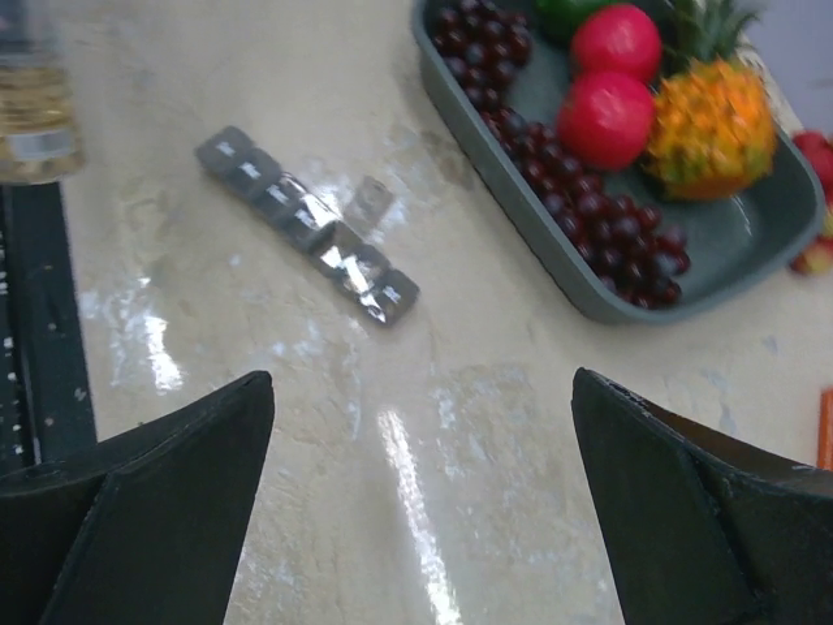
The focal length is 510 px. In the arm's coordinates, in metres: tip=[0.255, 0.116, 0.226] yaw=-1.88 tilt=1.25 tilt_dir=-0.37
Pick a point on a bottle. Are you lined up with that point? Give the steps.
Bottle: pixel (42, 150)
Going straight down, the gripper lands at: (369, 461)
Offset right in the image ~ -0.149 m
Offset up in the image ~ 0.101 m
Image right, in the arm's axes = (cos(yaw), sin(yaw)) = (cos(-1.88), sin(-1.88)) = (-0.304, -0.953)
Image up, in the arm's axes = (-sin(yaw), cos(yaw)) = (0.953, -0.304)
Move = offset right * image right + offset up * image up = -0.149 * (-0.304, -0.953) + 0.101 * (0.953, -0.304) = (0.142, 0.111) m
New position = tip + move = (0.255, 0.116) + (0.142, 0.111) = (0.397, 0.227) m
Length of the move = sqrt(0.142**2 + 0.111**2) = 0.180 m
Lined up (within 0.02 m)? 0.180 >= 0.02, so no
